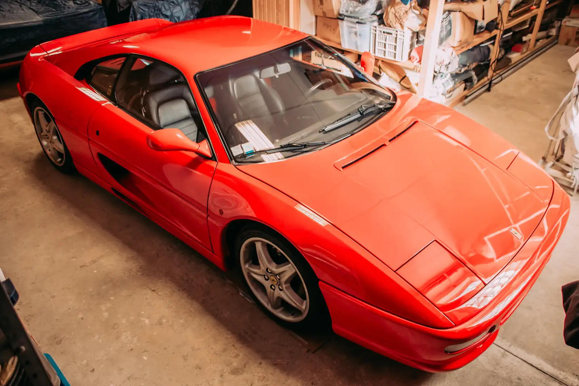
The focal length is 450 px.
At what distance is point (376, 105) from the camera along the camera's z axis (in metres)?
2.47

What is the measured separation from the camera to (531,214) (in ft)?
6.54

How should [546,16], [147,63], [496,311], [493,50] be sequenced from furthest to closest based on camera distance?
1. [546,16]
2. [493,50]
3. [147,63]
4. [496,311]

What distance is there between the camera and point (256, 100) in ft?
7.52

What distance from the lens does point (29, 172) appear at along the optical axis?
354cm

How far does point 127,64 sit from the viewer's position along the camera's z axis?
264cm

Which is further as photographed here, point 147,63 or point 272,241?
point 147,63

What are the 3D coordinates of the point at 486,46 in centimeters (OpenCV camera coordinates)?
(205, -153, 465)

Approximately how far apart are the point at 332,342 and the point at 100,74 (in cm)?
213

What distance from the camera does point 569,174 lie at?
127 inches

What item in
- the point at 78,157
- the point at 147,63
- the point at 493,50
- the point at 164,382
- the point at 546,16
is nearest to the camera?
the point at 164,382

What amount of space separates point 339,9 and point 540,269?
120 inches

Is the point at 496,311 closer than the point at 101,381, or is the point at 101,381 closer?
the point at 496,311

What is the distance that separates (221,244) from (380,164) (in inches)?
34.7

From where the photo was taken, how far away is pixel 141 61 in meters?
2.56

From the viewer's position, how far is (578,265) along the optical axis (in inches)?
102

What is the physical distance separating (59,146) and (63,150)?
0.08m

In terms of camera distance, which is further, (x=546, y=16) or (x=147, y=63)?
(x=546, y=16)

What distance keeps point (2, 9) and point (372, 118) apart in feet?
15.7

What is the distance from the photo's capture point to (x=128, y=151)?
8.14 feet

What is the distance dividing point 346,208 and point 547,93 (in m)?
3.88

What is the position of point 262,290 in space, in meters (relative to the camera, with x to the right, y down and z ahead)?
(-0.14, 0.50, 2.31)

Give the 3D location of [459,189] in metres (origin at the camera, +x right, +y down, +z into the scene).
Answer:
(0.77, -0.01, 2.03)
